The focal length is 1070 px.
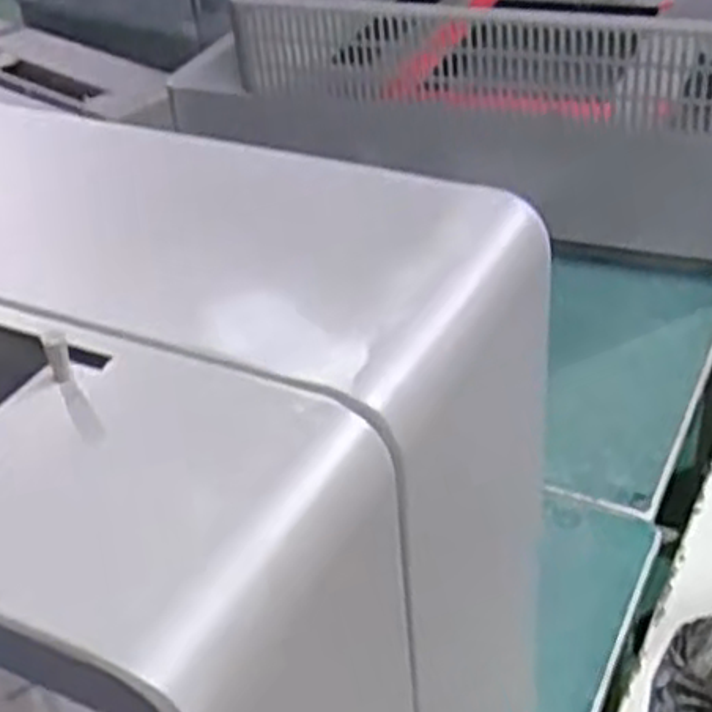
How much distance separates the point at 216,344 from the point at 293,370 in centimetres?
2.5

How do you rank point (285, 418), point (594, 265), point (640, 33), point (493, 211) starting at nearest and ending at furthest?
point (285, 418)
point (493, 211)
point (640, 33)
point (594, 265)

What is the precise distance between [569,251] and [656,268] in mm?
76

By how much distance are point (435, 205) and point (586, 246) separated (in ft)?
2.016

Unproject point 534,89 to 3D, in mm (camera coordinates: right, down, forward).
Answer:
(150, -224, 890)

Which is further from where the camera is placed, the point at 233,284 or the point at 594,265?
the point at 594,265

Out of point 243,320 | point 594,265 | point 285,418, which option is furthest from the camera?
point 594,265

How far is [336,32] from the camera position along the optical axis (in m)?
0.946

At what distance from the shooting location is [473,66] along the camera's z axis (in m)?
0.904

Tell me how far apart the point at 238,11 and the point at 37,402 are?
749 mm

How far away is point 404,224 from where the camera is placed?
326 millimetres

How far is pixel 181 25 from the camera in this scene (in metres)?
2.377

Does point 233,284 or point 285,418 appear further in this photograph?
point 233,284

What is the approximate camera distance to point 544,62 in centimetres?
86.5

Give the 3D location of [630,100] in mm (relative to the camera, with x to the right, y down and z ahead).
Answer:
(218, -203, 841)

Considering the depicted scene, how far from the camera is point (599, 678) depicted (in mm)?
630

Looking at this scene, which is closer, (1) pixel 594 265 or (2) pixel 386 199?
(2) pixel 386 199

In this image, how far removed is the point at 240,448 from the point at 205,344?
0.042m

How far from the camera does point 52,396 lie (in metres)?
0.279

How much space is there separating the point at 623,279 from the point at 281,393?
2.300 feet

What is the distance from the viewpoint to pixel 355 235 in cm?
32.3

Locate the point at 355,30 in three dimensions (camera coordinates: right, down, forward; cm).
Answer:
(-0.1, -28.9, 94.3)

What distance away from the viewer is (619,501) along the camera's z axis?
2.398 ft
